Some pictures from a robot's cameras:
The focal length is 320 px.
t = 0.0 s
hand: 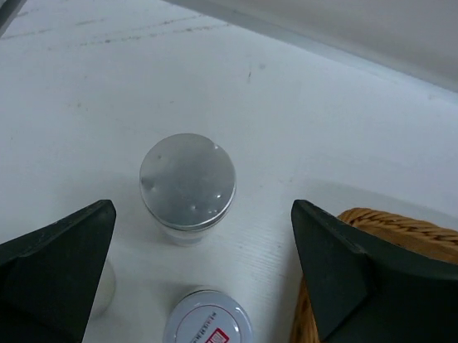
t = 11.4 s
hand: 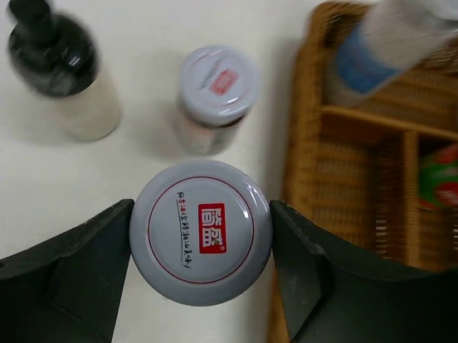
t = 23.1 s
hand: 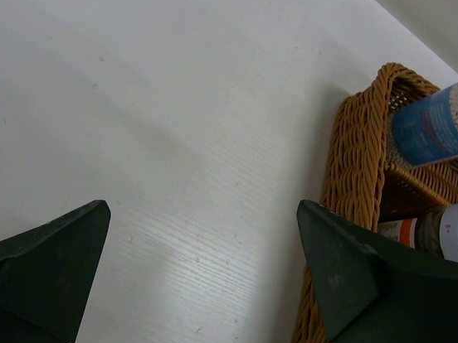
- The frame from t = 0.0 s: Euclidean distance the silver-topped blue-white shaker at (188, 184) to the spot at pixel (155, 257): 6.1 inches
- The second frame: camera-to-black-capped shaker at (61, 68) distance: 8.2 inches
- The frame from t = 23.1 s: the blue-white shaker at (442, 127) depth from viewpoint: 10.4 inches
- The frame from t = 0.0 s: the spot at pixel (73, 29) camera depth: 14.9 inches
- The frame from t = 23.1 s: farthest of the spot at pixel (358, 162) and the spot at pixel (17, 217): the spot at pixel (358, 162)
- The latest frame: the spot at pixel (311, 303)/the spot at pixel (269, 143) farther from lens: the spot at pixel (269, 143)
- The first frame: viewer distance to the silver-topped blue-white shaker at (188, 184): 7.5 inches
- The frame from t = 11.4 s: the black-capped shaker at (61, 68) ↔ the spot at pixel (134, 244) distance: 5.7 inches
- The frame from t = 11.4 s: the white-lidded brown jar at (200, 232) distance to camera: 5.2 inches
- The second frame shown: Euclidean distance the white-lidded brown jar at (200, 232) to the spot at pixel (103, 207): 7.7 inches
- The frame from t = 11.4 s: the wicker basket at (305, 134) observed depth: 11.2 inches
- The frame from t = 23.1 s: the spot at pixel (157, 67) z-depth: 10.1 inches
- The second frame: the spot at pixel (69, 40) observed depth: 8.2 inches
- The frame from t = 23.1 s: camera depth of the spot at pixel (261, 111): 11.6 inches
